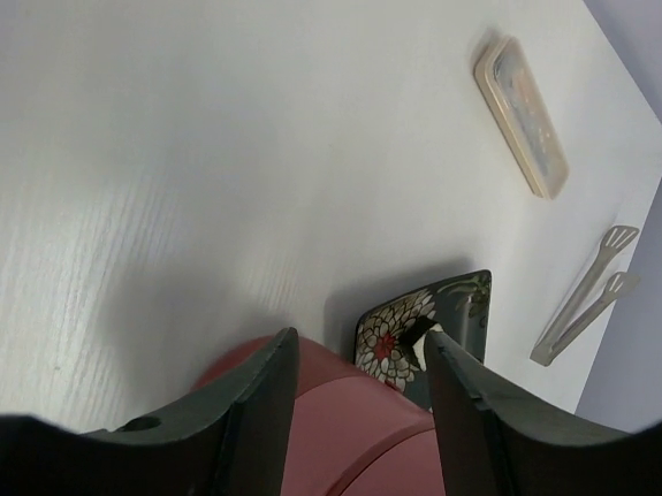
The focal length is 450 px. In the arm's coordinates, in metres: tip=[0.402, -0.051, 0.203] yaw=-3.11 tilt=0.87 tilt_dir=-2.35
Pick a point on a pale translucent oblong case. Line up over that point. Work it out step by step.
Pale translucent oblong case: pixel (504, 79)
Where the gripper would land: (174, 238)
Gap right in the image ≈ 0.311 m
Gap up in the image ≈ 0.117 m
Image right, in the arm's axes = (cos(yaw), sin(yaw)) = (cos(-3.11), sin(-3.11)) = (-1.000, -0.032)
Image up, in the arm's axes = (-sin(yaw), cos(yaw)) = (0.032, -1.000)
Move = gap right × image right + gap up × image up = 0.311 × (-1.000, -0.032) + 0.117 × (0.032, -1.000) = (-0.307, -0.127) m
Target = tip + move = (0.402, -0.051) + (-0.307, -0.127) = (0.095, -0.178) m
Distance to move = √((-0.307)² + (-0.127)²) = 0.332 m
Lined up already (within 0.02 m)? 0.332 ≥ 0.02, so no
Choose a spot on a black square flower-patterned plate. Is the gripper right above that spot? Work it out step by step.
Black square flower-patterned plate: pixel (451, 305)
Where the gripper would land: (174, 238)
Gap right in the image ≈ 0.271 m
Gap up in the image ≈ -0.108 m
Image right, in the arm's axes = (cos(yaw), sin(yaw)) = (cos(-3.11), sin(-3.11)) = (-1.000, -0.032)
Image up, in the arm's axes = (-sin(yaw), cos(yaw)) = (0.032, -1.000)
Move = gap right × image right + gap up × image up = 0.271 × (-1.000, -0.032) + (-0.108) × (0.032, -1.000) = (-0.274, 0.099) m
Target = tip + move = (0.402, -0.051) + (-0.274, 0.099) = (0.128, 0.048) m
Distance to move = √((-0.274)² + 0.099²) = 0.291 m
Lined up (within 0.02 m)? 0.291 ≥ 0.02, so no
